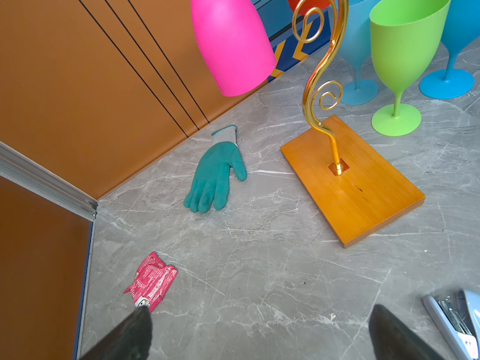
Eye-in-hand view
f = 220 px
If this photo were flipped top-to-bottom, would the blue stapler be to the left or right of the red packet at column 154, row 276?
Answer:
right
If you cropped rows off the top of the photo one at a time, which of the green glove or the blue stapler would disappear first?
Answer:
the green glove
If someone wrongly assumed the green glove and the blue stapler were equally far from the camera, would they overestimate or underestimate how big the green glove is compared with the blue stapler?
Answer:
underestimate
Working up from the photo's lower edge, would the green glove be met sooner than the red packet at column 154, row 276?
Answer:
no
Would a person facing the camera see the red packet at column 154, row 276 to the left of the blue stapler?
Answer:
no
